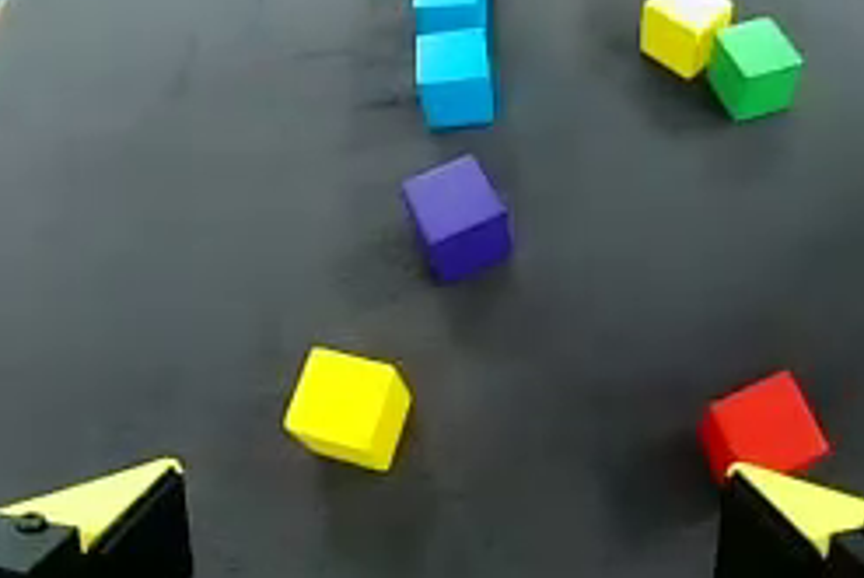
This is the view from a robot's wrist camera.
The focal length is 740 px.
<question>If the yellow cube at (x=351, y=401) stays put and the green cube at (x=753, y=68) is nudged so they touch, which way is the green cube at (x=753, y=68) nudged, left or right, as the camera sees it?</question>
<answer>left</answer>
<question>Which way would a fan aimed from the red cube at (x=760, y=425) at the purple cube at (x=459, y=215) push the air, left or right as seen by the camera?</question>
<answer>left</answer>
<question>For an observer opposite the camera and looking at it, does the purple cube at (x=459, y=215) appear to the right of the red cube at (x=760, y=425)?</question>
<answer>yes</answer>
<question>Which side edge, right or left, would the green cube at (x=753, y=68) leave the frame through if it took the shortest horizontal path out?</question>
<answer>right</answer>
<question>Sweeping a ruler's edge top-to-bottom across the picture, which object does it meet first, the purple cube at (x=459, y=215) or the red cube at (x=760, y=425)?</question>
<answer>the purple cube</answer>
